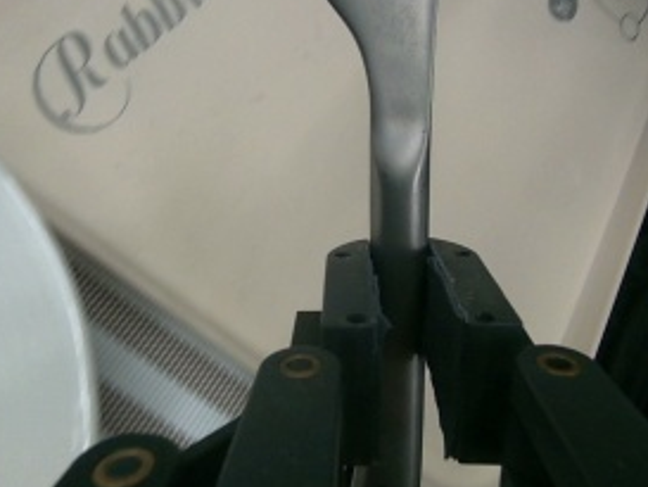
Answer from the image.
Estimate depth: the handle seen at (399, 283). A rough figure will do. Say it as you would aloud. Nine centimetres
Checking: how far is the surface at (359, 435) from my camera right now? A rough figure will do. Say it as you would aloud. Eight centimetres
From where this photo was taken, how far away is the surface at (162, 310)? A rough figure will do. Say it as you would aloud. Sixteen centimetres
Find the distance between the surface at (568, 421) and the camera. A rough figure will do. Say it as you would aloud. Five centimetres
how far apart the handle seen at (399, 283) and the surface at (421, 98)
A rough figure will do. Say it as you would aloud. Three centimetres
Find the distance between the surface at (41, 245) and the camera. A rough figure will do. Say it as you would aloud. Thirteen centimetres
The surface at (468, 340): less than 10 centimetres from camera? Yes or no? Yes
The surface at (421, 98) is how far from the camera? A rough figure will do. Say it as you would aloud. Nine centimetres
